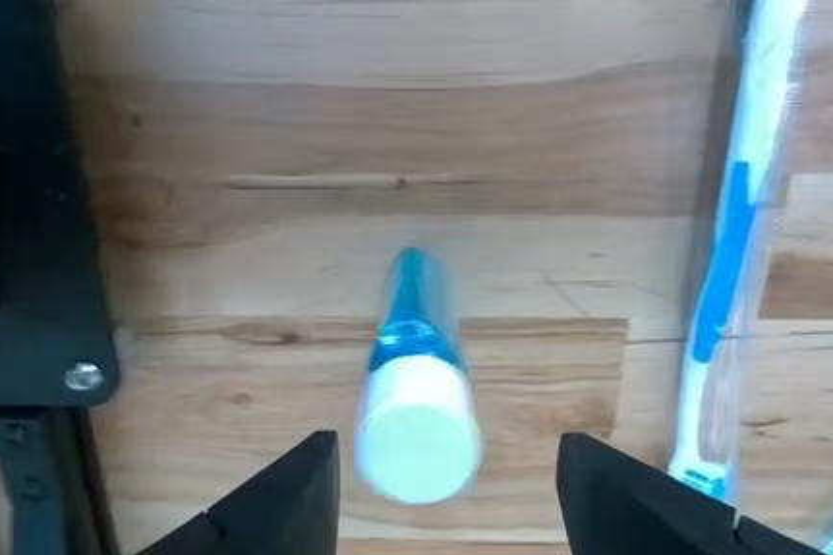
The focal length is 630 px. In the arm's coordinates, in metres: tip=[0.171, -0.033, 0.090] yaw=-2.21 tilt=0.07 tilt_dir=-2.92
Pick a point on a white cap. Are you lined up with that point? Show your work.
White cap: pixel (416, 434)
Going straight down, the gripper lands at: (441, 442)
Gap right in the picture ≈ -0.005 m
Gap up in the picture ≈ 0.001 m
Picture right, in the arm's axes = (cos(yaw), sin(yaw)) = (cos(-2.21), sin(-2.21)) = (-0.597, -0.803)
Picture up, in the arm's axes = (-sin(yaw), cos(yaw)) = (0.803, -0.597)
Move = gap right * picture right + gap up * picture up = -0.005 * (-0.597, -0.803) + 0.001 * (0.803, -0.597) = (0.004, 0.003) m
Target = tip + move = (0.171, -0.033) + (0.004, 0.003) = (0.175, -0.030) m
Length of the move = sqrt(0.004^2 + 0.003^2) = 0.005 m
Lined up (within 0.02 m)? 0.005 < 0.02, so yes
